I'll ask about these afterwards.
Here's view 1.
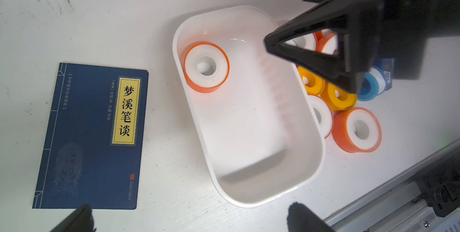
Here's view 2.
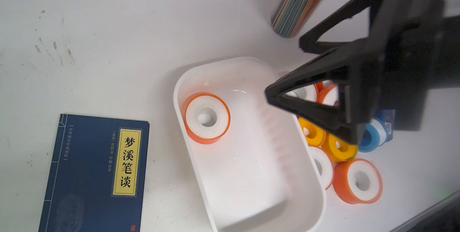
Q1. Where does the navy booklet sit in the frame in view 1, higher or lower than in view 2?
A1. higher

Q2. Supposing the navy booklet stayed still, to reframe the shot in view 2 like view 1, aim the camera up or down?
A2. down

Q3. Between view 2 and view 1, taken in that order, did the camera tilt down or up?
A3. down

